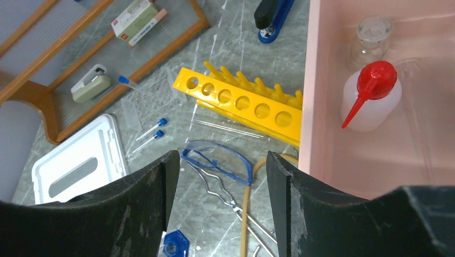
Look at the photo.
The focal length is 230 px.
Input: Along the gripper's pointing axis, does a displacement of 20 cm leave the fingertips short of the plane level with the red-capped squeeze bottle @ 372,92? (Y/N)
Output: N
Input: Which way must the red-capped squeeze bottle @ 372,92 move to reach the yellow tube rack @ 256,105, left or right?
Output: left
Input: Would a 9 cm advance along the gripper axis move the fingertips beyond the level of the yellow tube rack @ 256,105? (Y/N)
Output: N
